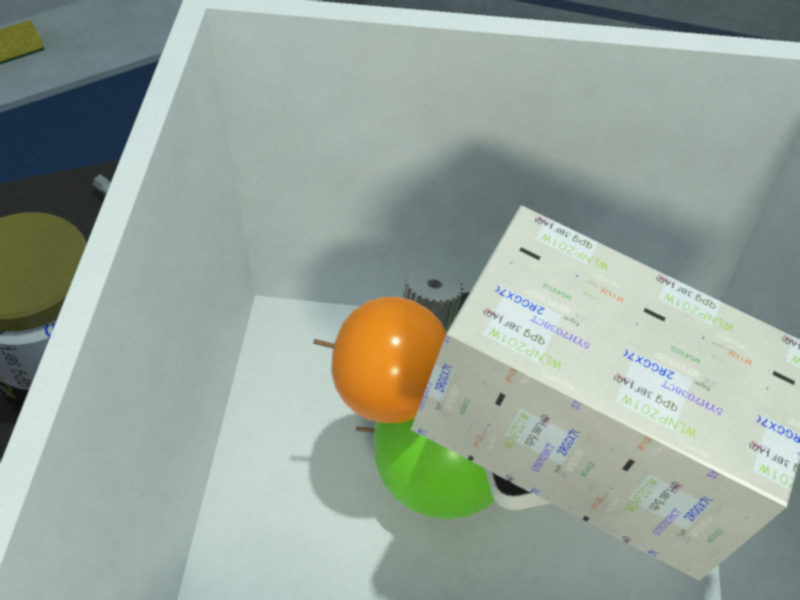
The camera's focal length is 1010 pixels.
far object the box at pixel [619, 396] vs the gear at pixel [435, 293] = gear
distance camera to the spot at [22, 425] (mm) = 329
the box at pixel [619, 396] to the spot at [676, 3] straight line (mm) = 1229
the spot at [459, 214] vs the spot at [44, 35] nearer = spot at [459, 214]
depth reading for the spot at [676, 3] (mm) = 1447
